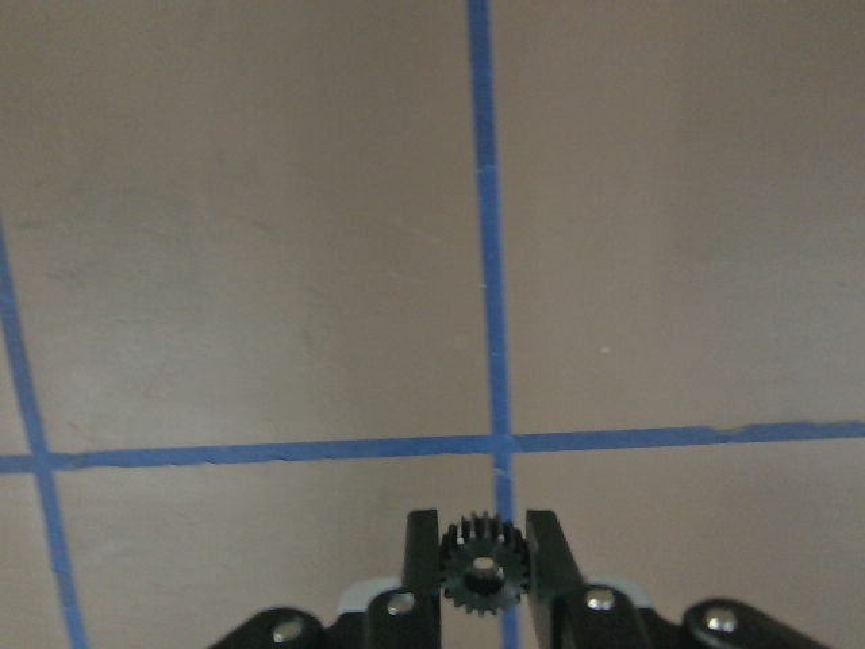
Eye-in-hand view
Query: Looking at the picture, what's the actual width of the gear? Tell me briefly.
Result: Just about 0.018 metres.
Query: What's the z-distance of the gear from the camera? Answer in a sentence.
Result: I'd say 0.138 metres.
